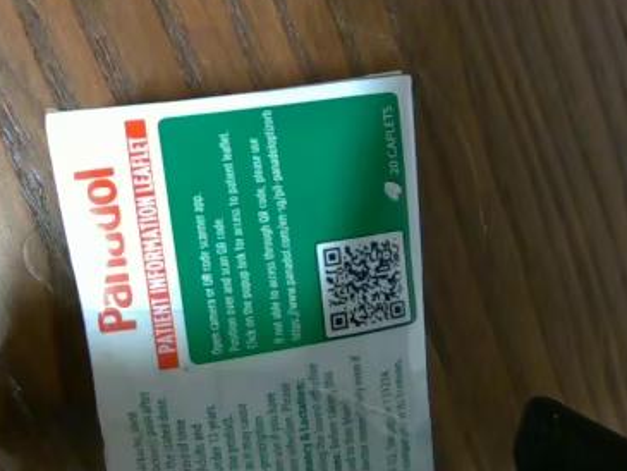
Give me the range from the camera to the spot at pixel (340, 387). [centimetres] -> About 11.4 centimetres from the camera.
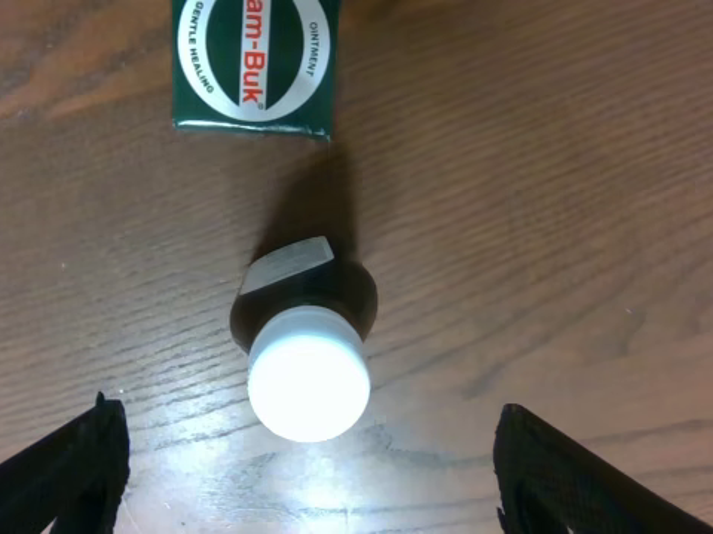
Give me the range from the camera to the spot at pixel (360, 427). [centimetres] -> About 24.2 centimetres from the camera.
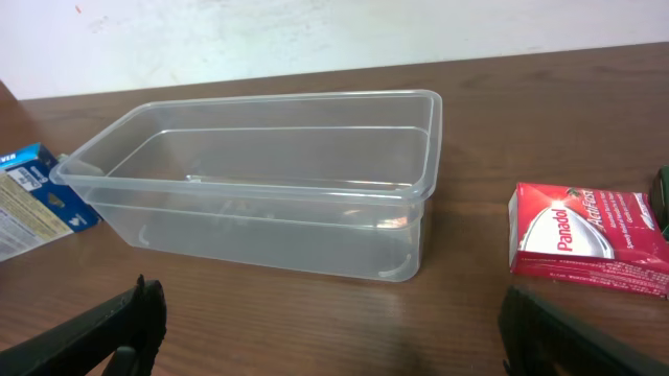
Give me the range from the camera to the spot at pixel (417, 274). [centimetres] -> About 25.8 centimetres from the camera.
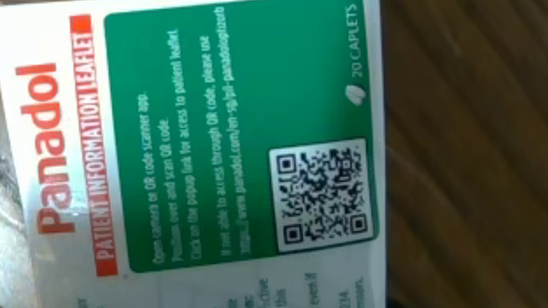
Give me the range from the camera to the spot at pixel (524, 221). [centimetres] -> About 11.3 centimetres from the camera.
